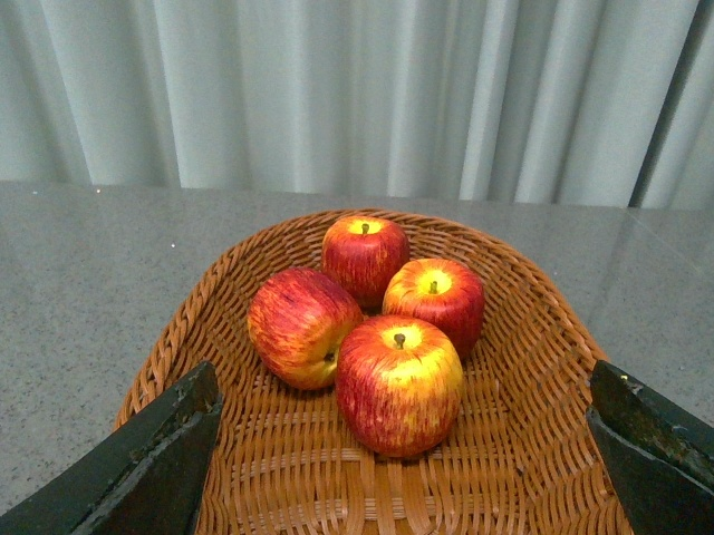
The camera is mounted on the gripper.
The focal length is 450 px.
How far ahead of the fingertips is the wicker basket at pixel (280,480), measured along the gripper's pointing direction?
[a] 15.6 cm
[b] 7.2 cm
[b]
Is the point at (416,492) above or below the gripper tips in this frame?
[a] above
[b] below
[b]
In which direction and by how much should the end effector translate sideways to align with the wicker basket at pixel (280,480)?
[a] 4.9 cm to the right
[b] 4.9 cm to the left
[b]
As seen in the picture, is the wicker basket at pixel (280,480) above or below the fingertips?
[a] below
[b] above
[a]
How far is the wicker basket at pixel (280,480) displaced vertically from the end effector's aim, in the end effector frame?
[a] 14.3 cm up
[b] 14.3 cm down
[b]
